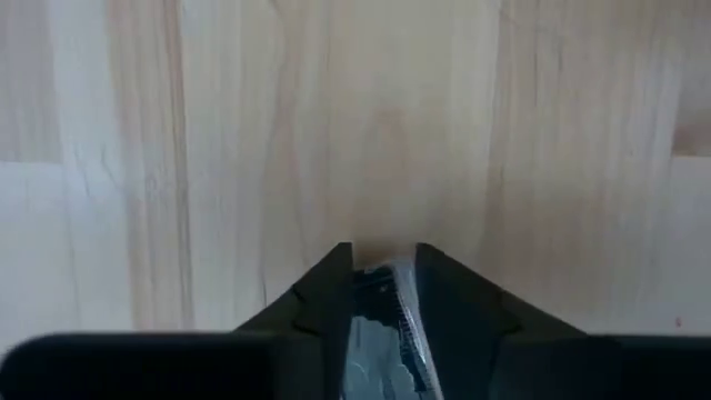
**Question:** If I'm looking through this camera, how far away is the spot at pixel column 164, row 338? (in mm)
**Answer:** 35 millimetres

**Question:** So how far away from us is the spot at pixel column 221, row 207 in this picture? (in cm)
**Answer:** 11.3 centimetres

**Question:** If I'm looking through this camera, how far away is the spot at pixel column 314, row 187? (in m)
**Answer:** 0.107 metres

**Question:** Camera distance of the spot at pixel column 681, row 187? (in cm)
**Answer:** 9.2 centimetres

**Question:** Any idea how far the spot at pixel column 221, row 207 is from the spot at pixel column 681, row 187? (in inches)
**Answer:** 5.0 inches

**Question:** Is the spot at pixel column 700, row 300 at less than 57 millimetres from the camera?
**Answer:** no

